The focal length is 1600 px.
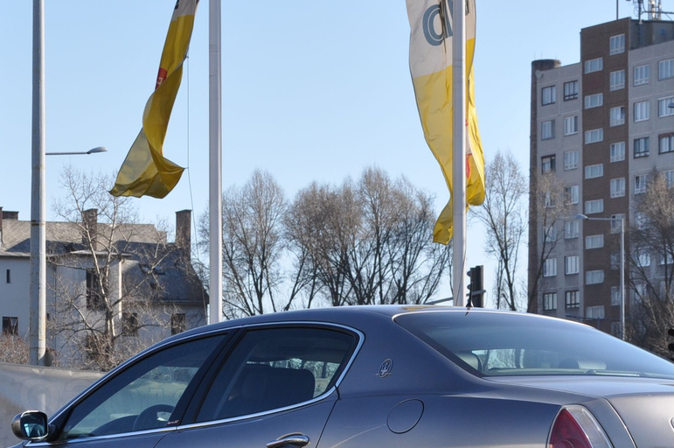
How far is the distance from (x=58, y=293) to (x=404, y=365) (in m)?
72.2

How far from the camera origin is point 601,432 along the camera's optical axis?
5.44m

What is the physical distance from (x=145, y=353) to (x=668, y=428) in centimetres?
245

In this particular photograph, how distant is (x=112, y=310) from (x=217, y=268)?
52.2 metres

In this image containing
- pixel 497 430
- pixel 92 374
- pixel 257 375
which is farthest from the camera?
pixel 92 374

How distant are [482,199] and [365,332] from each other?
1217 centimetres

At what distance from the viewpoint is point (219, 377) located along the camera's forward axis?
21.8ft

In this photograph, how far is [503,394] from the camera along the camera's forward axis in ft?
18.6

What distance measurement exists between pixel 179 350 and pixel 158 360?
13cm

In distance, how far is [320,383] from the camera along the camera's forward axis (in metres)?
6.24

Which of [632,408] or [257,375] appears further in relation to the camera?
[257,375]

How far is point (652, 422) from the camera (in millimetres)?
5532

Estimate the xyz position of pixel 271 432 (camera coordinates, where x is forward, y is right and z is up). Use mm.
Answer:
(6176, -253, -805)

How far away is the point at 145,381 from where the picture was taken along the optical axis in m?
7.01

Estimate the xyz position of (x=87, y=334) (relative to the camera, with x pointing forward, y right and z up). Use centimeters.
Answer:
(7211, -1128, -501)

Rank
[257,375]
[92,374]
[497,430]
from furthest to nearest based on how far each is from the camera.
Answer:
[92,374]
[257,375]
[497,430]

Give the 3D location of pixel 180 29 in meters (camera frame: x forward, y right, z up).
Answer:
(17.02, -1.66, 2.06)

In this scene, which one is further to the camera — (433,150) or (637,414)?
(433,150)

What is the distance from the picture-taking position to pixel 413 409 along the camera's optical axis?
5792 mm

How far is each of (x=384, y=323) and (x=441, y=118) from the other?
37.3ft

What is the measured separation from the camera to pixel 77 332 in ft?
235

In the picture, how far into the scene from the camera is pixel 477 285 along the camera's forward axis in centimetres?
2863

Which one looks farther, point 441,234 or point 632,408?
point 441,234
